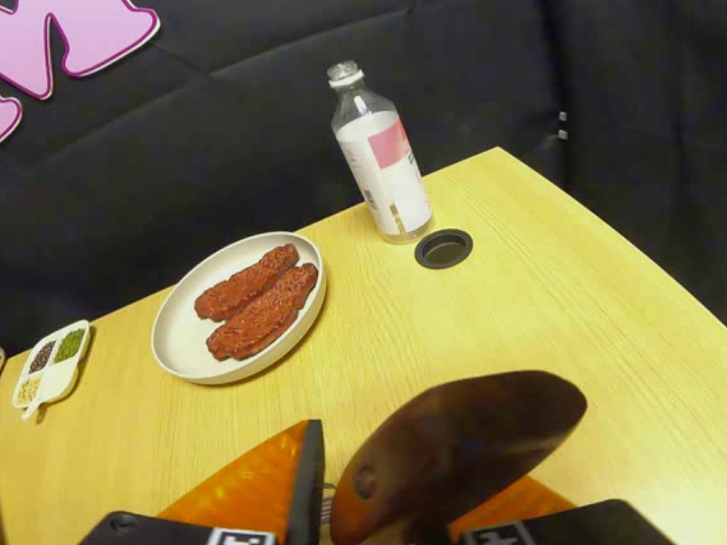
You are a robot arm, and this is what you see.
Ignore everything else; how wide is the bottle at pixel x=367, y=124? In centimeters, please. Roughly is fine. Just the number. 6
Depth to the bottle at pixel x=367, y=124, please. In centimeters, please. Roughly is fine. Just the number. 35
